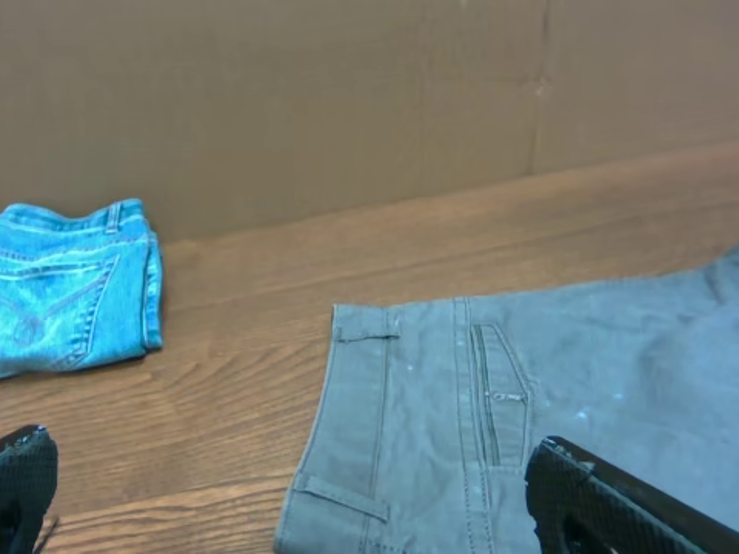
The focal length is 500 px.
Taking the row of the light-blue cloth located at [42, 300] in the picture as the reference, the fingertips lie below it.
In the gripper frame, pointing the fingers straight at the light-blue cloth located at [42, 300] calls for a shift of 9 in to the left and 6 in down.
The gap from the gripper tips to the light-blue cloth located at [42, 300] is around 17 in.
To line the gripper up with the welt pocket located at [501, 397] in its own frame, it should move 5 in to the right and 6 in down.
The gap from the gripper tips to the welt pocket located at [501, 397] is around 11 in.
